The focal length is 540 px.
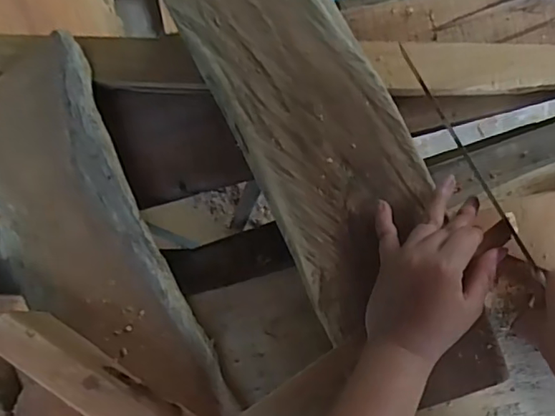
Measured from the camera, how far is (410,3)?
0.58 metres

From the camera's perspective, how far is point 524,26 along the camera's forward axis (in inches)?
21.11

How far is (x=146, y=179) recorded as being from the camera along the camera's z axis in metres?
0.59

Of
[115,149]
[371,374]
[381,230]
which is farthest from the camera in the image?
[115,149]

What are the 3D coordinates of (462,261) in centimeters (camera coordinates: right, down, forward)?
(12.5, 3.6, 35.0)

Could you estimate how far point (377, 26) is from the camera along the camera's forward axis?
0.58m

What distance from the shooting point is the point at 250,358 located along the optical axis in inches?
19.70

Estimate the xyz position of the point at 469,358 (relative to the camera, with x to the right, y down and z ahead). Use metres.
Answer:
(0.145, 0.114, 0.381)

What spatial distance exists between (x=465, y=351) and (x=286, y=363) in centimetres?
17.1

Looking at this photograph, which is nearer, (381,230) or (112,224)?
(381,230)

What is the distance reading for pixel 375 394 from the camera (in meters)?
0.32

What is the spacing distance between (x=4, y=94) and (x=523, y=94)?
0.50m

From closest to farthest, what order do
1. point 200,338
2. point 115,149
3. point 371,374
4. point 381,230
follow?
point 371,374 → point 381,230 → point 200,338 → point 115,149

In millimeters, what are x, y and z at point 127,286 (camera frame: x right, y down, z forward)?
(-133, 76, 538)

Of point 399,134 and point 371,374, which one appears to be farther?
point 399,134

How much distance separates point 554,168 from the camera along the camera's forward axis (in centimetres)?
45.1

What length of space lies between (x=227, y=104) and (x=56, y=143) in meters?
0.19

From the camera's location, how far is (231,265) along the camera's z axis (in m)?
0.56

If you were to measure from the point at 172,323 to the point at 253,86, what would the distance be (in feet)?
0.73

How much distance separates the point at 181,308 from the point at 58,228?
0.14 m

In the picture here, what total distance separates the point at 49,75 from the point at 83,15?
831 mm

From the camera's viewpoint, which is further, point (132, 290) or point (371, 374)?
point (132, 290)

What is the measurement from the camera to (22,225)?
1.905 ft
